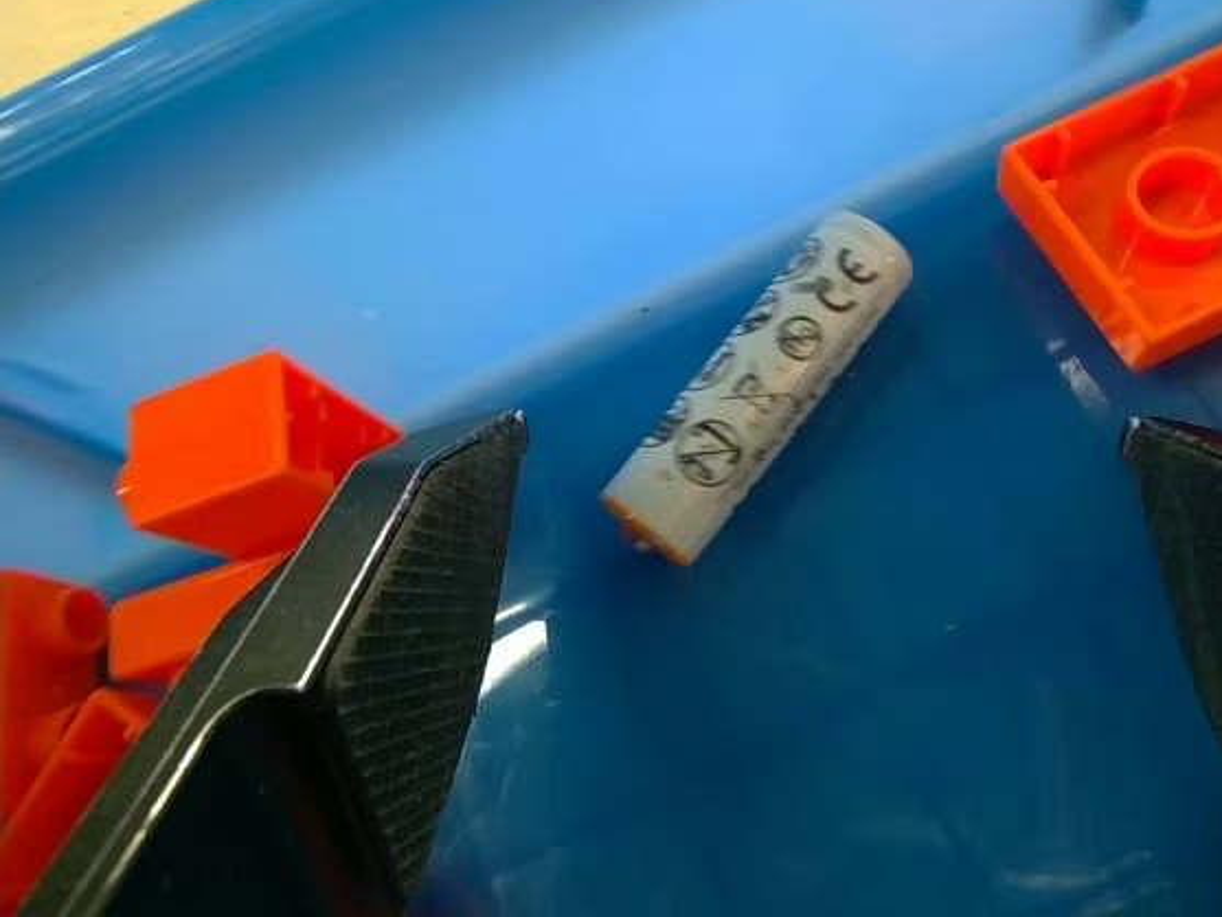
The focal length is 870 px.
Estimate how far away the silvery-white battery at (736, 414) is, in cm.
11.4
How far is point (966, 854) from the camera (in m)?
0.093
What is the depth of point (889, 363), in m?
0.121
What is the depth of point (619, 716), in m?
0.108
